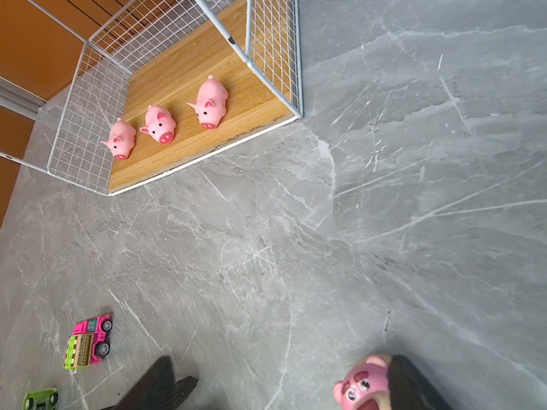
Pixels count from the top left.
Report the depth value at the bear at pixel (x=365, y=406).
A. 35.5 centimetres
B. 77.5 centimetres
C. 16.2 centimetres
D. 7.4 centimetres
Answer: C
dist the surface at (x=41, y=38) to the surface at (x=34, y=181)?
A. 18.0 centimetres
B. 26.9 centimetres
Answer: B
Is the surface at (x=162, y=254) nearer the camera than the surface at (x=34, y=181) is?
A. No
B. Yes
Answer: B
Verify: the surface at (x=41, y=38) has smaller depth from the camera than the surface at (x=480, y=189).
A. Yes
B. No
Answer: B
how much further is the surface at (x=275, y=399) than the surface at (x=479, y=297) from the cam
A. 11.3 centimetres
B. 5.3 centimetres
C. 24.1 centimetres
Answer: B
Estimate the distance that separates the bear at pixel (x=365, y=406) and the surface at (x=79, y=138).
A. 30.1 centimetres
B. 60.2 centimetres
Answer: B
